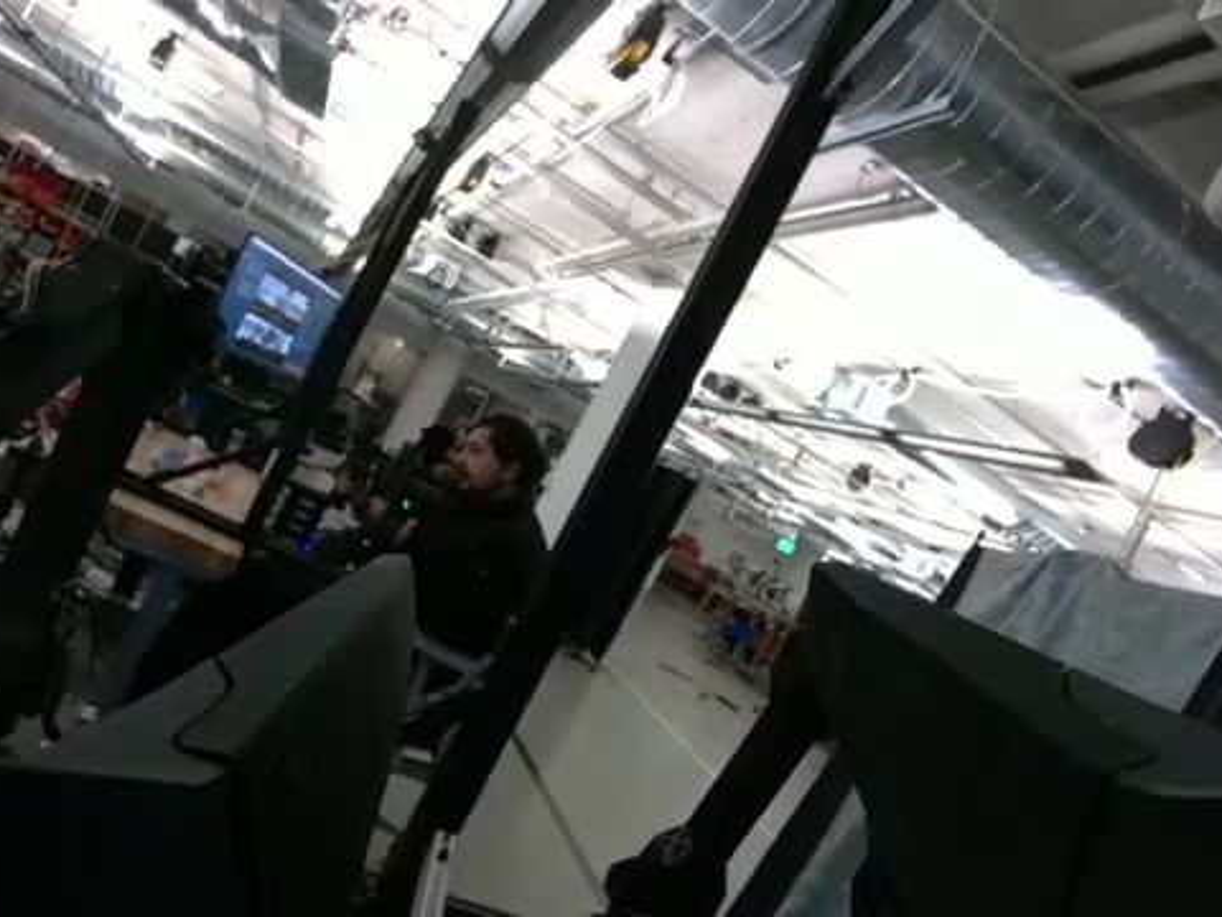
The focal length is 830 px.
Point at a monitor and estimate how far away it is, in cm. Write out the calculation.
Position in the image: (278, 304)
Edges: (247, 360), (297, 265)
Size in pixels = √((297 - 247)² + (360 - 265)²) = 107 px
Actual size ≈ 40.1 cm
Distance from the camera = focal length × actual size / size in pixels = 830 × 40.1 / 107 = 311.1 cm
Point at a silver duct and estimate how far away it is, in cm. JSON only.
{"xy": [1019, 164], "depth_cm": 246.4}
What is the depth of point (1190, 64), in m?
2.37
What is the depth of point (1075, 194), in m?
2.53
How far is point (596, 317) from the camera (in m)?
5.31
